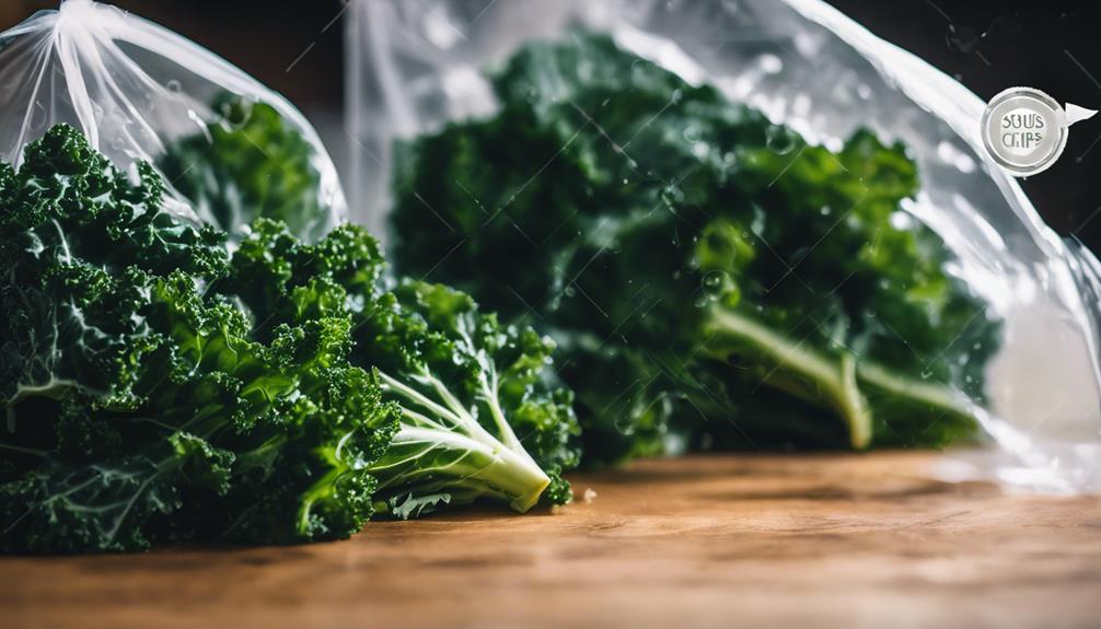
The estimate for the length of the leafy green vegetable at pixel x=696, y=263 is 26.5 centimeters.
